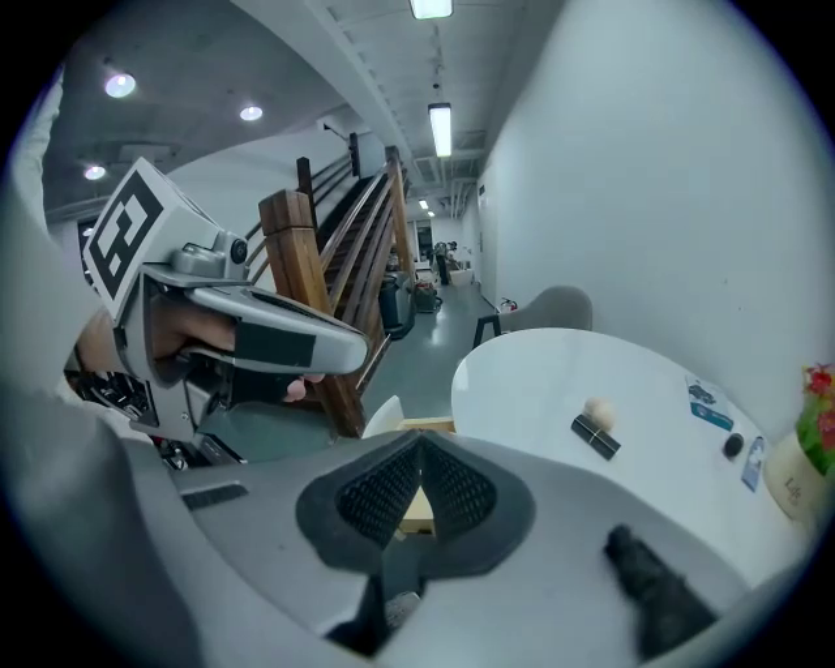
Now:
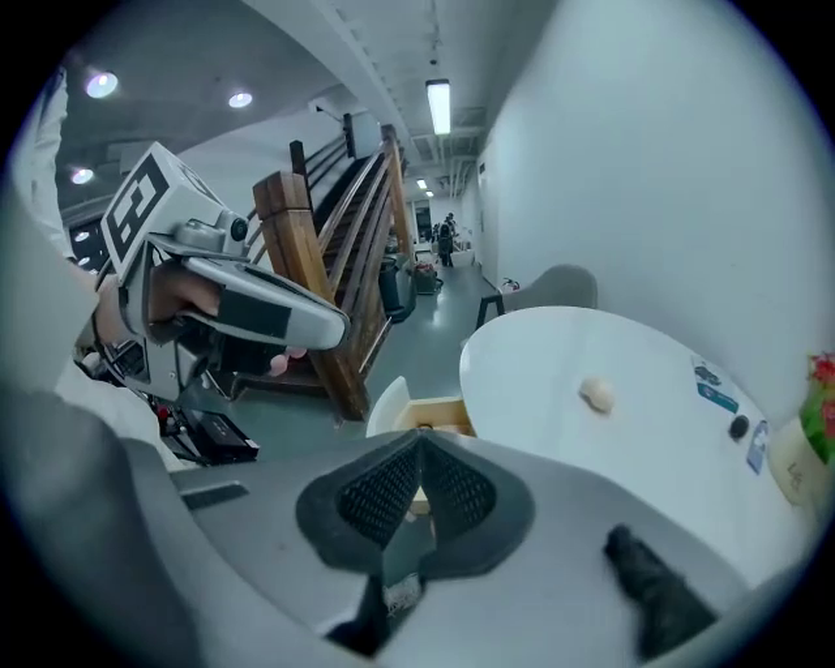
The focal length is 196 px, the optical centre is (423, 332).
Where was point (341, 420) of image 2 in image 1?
[336, 436]
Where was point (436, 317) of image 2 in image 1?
[435, 335]
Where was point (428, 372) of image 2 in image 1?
[424, 390]
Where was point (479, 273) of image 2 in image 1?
[478, 292]
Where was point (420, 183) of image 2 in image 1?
[422, 203]
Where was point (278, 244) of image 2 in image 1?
[281, 260]
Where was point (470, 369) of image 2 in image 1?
[467, 388]
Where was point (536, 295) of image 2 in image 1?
[533, 316]
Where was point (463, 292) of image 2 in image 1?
[462, 311]
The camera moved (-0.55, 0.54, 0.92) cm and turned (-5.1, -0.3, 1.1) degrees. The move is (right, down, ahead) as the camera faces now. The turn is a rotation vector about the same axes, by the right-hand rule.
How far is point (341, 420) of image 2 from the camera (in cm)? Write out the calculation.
Same point in image 1: (336, 436)
Lens distortion: too large to triangulate
Estimated depth ≈ 114.4 cm
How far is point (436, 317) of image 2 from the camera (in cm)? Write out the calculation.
Same point in image 1: (435, 335)
Lens distortion: small
Without the rotation = (435, 335) rotated by (5.1, 0.3, -1.1) degrees = (436, 317)
Shift in x = 436 - 436 = 0 px, too small to triangulate
Estimated depth ≈ 230.6 cm
